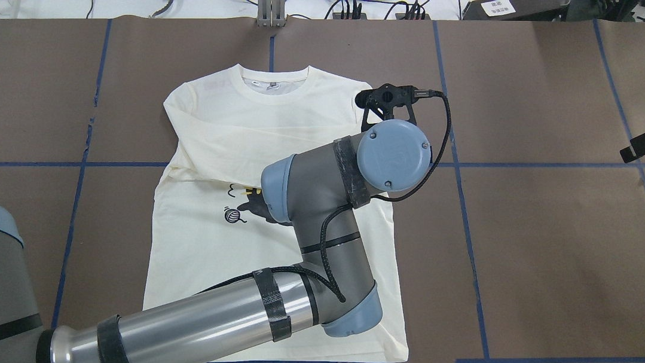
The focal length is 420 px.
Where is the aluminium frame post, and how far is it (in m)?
(271, 13), 0.989 m
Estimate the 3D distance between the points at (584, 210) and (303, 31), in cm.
74.2
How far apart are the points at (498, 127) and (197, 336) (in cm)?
82.8
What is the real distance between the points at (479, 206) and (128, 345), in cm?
73.3
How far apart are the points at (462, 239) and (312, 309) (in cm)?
51.0
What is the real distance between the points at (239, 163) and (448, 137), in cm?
46.9
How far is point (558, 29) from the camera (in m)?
1.038
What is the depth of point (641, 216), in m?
0.864
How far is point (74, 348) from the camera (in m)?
0.422
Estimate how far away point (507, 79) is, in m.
0.982
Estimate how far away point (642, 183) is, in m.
0.893
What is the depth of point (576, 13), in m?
1.141
